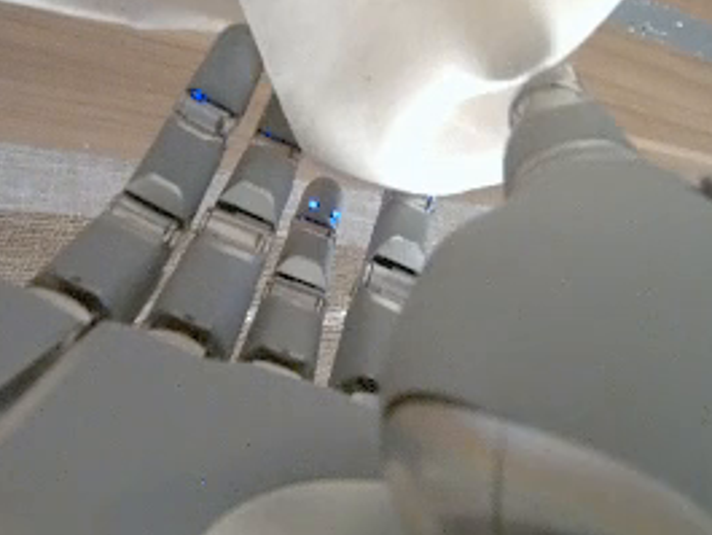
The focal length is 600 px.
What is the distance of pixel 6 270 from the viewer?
0.342 metres

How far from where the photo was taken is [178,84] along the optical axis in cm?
28.2

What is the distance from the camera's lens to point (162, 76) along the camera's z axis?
0.273 metres

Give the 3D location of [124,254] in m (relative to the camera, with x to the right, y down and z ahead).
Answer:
(-0.041, -0.002, 0.104)

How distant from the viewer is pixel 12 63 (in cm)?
25.5

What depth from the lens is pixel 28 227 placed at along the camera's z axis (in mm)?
350

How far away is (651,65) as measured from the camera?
10.87 inches

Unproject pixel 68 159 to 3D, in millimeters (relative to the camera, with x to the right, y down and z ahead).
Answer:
(-179, -63, 365)

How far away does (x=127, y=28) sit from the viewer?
232mm

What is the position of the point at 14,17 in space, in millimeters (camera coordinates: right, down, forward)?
(-131, -89, 221)

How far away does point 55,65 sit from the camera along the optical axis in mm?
259

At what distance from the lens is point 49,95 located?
28.8 centimetres
